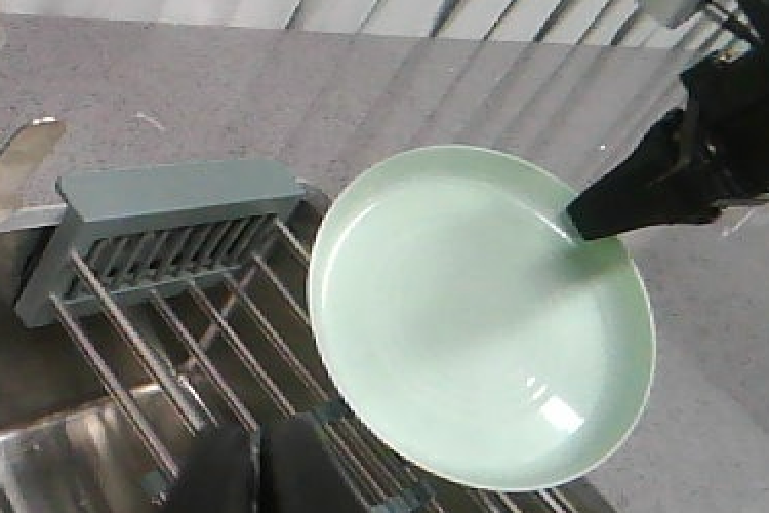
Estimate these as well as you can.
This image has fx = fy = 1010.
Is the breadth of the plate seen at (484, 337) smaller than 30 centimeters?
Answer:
Yep.
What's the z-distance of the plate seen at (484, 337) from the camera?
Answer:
51.8 centimeters or so.
